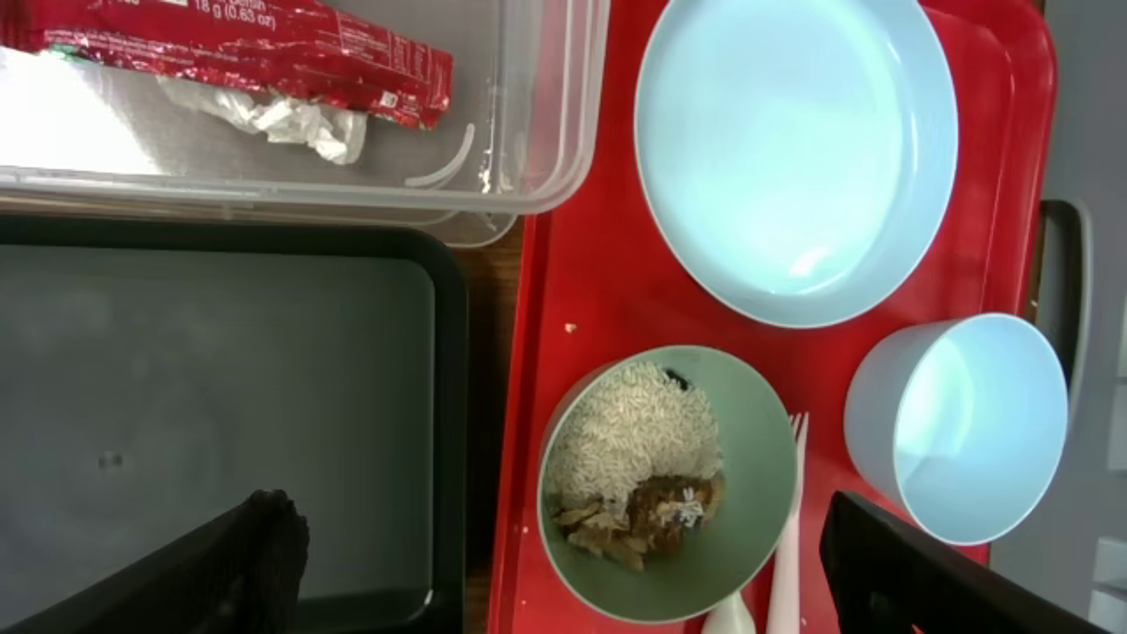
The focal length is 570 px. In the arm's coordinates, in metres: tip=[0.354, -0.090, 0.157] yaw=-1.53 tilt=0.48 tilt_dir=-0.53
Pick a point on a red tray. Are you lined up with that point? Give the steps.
Red tray: at (604, 282)
Where the gripper would land: (470, 389)
Offset right in the picture ≈ 0.067 m
Offset up in the picture ≈ 0.042 m
Picture right, in the arm's axes = (cos(yaw), sin(yaw)) = (cos(-1.53), sin(-1.53)) = (0.041, -0.999)
Picture up, in the arm's axes = (-sin(yaw), cos(yaw)) = (0.999, 0.041)
Move = offset right × picture right + offset up × picture up = 0.067 × (0.041, -0.999) + 0.042 × (0.999, 0.041) = (0.045, -0.065) m
Goal = tip + move = (0.354, -0.090) + (0.045, -0.065) = (0.399, -0.155) m
Length of the move = √(0.045² + (-0.065)²) = 0.079 m
Lined up (within 0.02 m)? 0.079 ≥ 0.02, so no
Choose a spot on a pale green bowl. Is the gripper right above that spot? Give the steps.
Pale green bowl: at (687, 582)
Where the gripper would land: (470, 389)
Offset right in the picture ≈ 0.098 m
Offset up in the picture ≈ -0.093 m
Picture right, in the arm's axes = (cos(yaw), sin(yaw)) = (cos(-1.53), sin(-1.53)) = (0.041, -0.999)
Picture up, in the arm's axes = (-sin(yaw), cos(yaw)) = (0.999, 0.041)
Move = offset right × picture right + offset up × picture up = 0.098 × (0.041, -0.999) + (-0.093) × (0.999, 0.041) = (-0.089, -0.102) m
Goal = tip + move = (0.354, -0.090) + (-0.089, -0.102) = (0.265, -0.192) m
Length of the move = √((-0.089)² + (-0.102)²) = 0.135 m
Lined up (within 0.02 m)? 0.135 ≥ 0.02, so no
